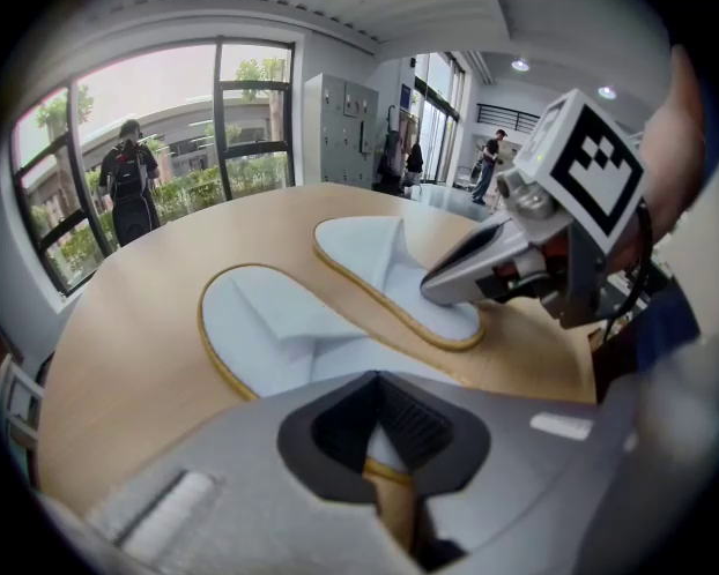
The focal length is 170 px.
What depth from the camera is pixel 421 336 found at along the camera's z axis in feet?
0.434

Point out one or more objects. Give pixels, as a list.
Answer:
- table (141, 340)

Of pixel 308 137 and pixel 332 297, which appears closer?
pixel 332 297

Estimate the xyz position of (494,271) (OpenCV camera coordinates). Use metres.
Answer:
(0.091, -0.010, 0.099)

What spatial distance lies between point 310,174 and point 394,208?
1.976m

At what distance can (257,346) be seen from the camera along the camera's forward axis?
0.404 feet

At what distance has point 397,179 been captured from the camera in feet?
8.905

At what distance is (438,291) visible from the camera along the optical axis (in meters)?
0.142

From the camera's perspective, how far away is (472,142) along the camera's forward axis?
14.165 ft

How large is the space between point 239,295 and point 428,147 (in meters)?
5.618

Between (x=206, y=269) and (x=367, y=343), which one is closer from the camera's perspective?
(x=367, y=343)

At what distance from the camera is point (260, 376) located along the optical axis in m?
0.111

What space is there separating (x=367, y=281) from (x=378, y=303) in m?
0.031

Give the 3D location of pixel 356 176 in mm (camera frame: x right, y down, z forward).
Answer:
(-49, -1479, 2055)

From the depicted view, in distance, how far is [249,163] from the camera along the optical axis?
5.470 feet

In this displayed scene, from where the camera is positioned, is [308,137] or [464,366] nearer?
[464,366]

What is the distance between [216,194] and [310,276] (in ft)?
8.011

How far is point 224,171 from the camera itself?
1483 millimetres
